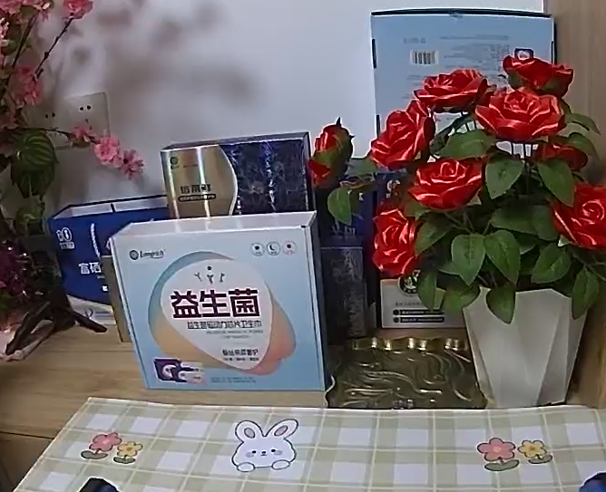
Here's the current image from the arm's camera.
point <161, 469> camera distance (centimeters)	57.2
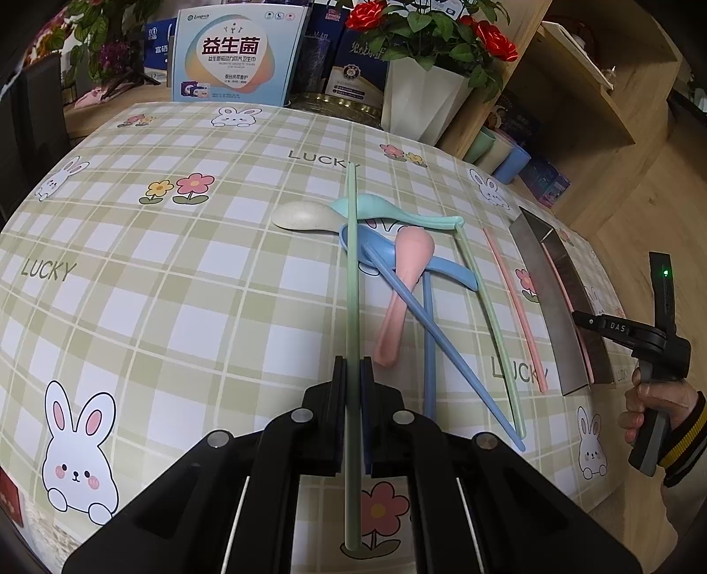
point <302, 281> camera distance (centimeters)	20.4
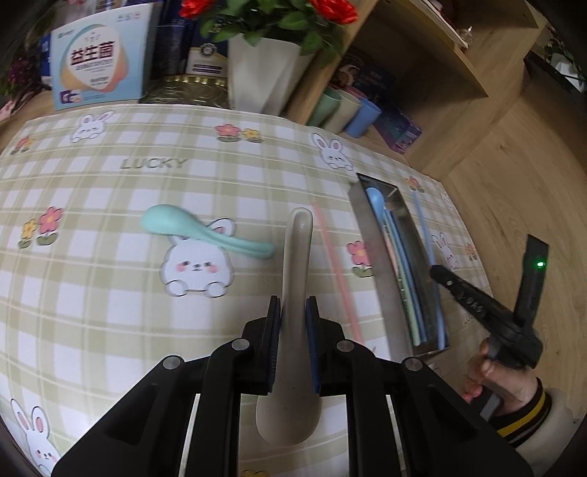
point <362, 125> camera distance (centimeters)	51.6
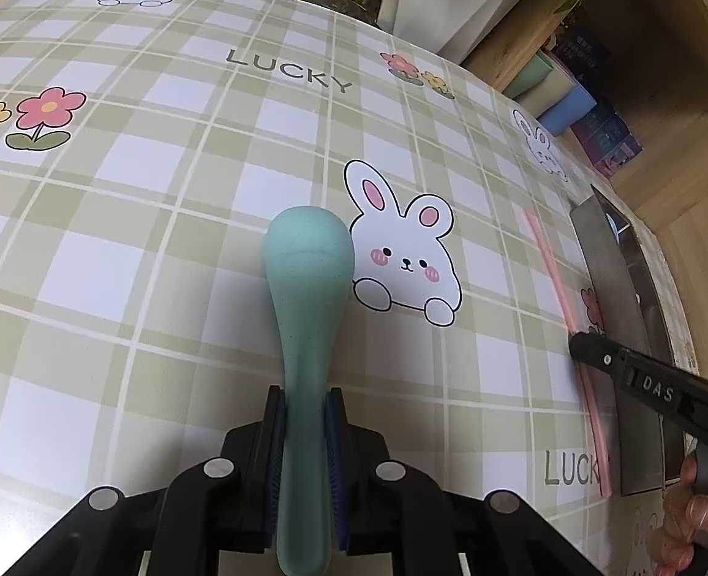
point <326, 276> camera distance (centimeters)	13.7
